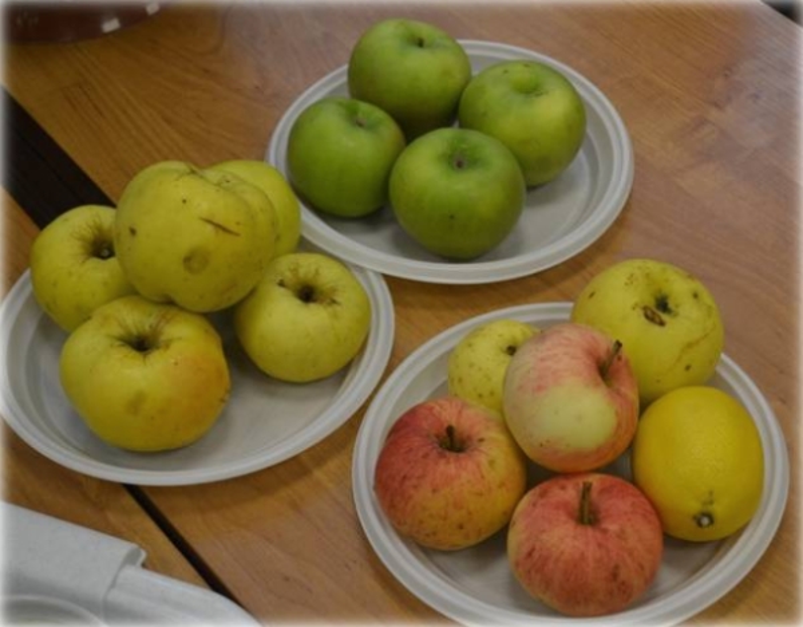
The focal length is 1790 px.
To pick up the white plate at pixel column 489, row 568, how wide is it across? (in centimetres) 21.4cm
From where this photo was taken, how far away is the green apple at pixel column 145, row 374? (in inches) 36.2in
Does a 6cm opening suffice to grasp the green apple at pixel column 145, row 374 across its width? no
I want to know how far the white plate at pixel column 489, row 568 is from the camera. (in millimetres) 923mm
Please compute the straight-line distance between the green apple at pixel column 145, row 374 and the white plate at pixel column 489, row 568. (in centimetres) 20.4cm
